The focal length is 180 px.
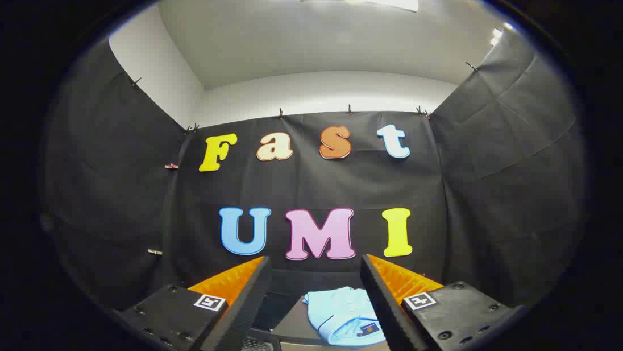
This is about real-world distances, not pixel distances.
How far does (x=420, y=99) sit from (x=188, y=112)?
112.48 inches

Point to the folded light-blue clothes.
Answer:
(345, 319)

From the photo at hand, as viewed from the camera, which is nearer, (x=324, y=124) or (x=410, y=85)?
(x=324, y=124)

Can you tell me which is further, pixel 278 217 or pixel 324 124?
pixel 324 124

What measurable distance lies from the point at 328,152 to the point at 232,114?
1399 mm

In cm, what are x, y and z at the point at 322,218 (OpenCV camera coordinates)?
(5.4, 24.6, 88.7)

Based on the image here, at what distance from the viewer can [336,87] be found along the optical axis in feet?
6.02

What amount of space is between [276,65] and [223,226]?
2.13m

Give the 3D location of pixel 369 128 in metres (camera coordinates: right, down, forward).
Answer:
(0.371, -0.346, 1.108)

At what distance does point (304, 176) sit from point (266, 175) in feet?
0.74

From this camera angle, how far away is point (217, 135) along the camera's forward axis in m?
1.23

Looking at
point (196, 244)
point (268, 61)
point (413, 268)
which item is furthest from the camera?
point (268, 61)

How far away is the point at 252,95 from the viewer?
191.8 cm

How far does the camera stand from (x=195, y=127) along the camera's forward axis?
126.8cm

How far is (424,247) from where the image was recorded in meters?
0.74

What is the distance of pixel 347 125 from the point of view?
1140 millimetres

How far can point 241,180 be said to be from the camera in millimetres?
1037

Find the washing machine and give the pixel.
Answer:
(296,322)

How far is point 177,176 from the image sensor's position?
42.94 inches
